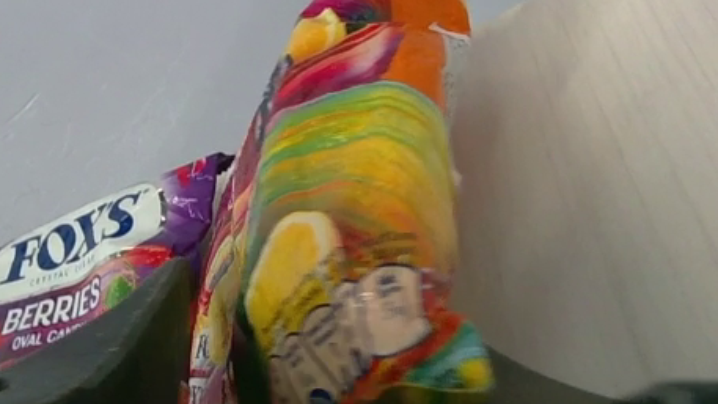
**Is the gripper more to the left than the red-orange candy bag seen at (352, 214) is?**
Yep.

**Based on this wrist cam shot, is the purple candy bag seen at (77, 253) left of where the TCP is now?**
Yep.

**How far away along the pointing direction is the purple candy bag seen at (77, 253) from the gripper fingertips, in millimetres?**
About 48 millimetres.

